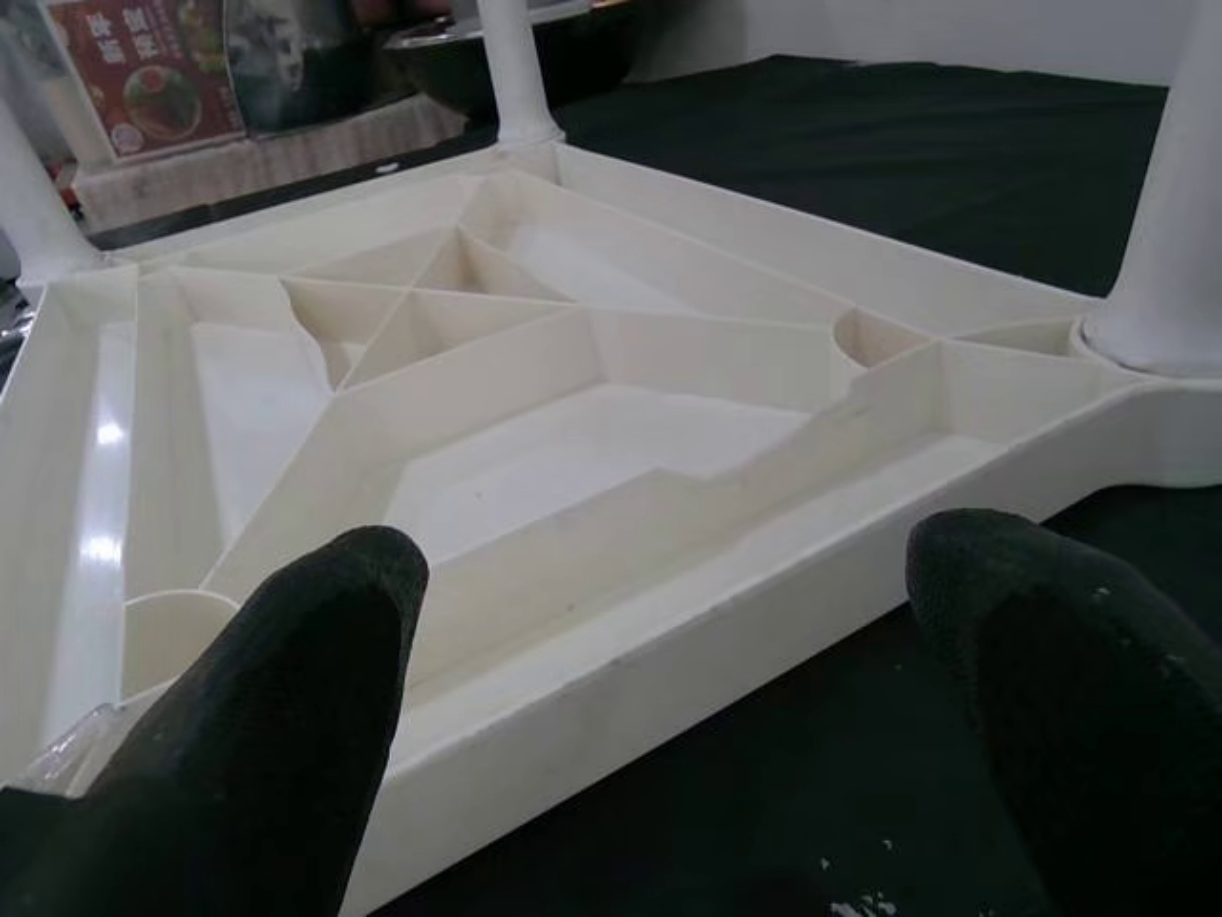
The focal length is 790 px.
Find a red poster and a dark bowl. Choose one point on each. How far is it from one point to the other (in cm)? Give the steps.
Red poster: pixel (146, 56), depth ≈ 101.2 cm
Dark bowl: pixel (604, 56), depth ≈ 92.8 cm
Offset across the image ≈ 60.4 cm
Depth offset = 101.2 − 92.8 = 8.4 cm
Total distance = √(offset across the image² + depth offset²) = √(60.4² + 8.4²) = 61.0 cm
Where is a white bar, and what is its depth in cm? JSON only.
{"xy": [1159, 319], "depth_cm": 21.3}
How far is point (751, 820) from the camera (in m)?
0.17
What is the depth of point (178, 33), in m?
1.01
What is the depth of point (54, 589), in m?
0.24
